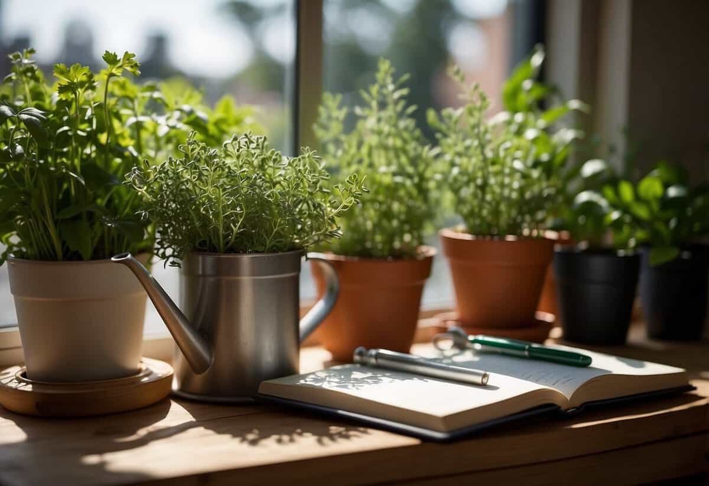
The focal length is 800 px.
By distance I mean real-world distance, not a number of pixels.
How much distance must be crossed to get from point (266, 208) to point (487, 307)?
1.58ft

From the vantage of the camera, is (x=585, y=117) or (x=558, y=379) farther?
(x=585, y=117)

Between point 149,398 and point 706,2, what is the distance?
1.34 metres

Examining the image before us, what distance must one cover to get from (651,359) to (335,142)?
621 mm

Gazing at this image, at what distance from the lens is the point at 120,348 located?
0.91m

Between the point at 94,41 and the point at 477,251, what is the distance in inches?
25.4

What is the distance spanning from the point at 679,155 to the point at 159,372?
1151 millimetres

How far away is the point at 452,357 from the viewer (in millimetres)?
1042

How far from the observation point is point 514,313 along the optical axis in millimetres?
1243

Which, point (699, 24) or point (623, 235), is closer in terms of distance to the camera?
point (623, 235)

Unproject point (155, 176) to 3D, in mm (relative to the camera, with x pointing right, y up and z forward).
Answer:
(-211, 70, 852)

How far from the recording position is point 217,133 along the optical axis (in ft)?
3.42

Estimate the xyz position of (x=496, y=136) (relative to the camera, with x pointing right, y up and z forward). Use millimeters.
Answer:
(235, 176, 1329)

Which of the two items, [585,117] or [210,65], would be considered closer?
[210,65]

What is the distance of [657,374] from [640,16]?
0.83 meters

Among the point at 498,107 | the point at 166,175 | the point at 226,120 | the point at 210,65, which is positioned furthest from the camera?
the point at 498,107

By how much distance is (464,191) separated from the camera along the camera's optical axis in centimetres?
124

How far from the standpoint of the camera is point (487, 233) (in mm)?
1253

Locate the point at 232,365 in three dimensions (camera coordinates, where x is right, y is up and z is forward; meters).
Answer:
(-0.14, -0.14, 0.91)

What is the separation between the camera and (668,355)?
1247 millimetres

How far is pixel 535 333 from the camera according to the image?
123 cm

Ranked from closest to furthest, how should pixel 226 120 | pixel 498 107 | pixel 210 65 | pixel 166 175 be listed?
1. pixel 166 175
2. pixel 226 120
3. pixel 210 65
4. pixel 498 107

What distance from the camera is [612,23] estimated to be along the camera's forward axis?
1.55m
